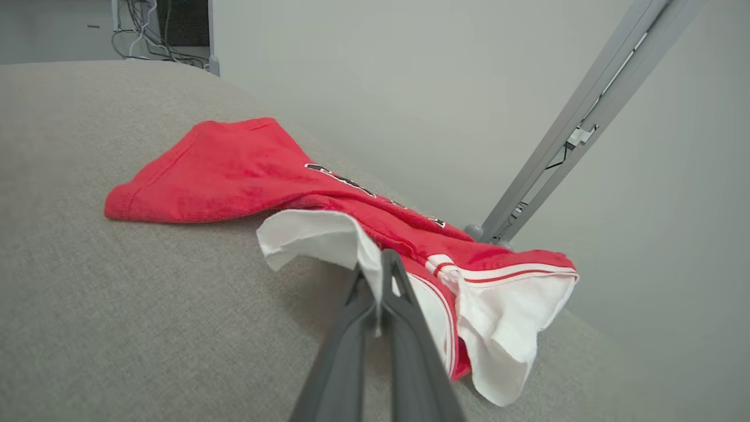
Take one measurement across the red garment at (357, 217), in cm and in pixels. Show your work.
Actual size ≈ 35.3 cm
Edge pixels: (157, 158), (547, 273)
Apparent size = √((547 − 157)² + (273 − 158)²) = 407 px
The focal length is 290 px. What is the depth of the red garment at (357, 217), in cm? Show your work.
Depth = focal length × actual size ÷ apparent size = 290 × 35.3 ÷ 407 = 25.2 cm
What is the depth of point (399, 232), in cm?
21.5
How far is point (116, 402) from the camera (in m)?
0.141
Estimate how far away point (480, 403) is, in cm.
19.8
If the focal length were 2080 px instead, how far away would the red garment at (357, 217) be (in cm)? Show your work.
Depth = focal length × actual size ÷ apparent size = 2080 × 35.3 ÷ 407 = 180.4 cm
